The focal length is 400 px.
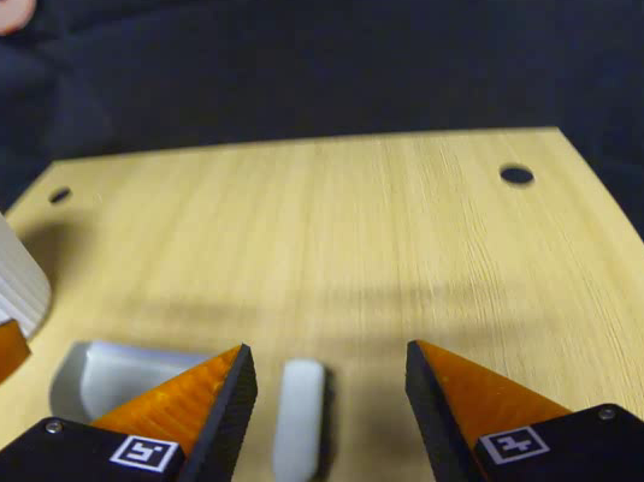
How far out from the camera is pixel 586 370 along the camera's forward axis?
293 millimetres

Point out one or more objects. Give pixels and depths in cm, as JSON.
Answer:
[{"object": "desktop", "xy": [385, 245], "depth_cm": 47.1}]

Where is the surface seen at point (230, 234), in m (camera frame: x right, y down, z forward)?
(-0.125, -0.007, 0.518)

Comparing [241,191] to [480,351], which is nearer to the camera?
[480,351]

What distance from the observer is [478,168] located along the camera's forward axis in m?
0.555

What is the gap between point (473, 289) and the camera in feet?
1.312

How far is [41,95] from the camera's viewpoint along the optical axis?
543 millimetres

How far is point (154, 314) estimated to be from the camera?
42.5 centimetres

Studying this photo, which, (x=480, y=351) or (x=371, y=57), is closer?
(x=480, y=351)

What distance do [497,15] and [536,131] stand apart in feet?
0.878

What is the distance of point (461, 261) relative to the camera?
1.419 feet

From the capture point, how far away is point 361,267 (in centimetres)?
44.9

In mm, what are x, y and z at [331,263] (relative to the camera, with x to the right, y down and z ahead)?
(12, 31, 460)

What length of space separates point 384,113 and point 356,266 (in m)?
0.322

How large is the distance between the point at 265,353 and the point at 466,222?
0.307 m

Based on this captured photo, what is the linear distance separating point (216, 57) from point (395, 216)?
1.272 ft

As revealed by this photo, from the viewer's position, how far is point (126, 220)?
1.868ft

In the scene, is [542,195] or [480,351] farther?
[542,195]
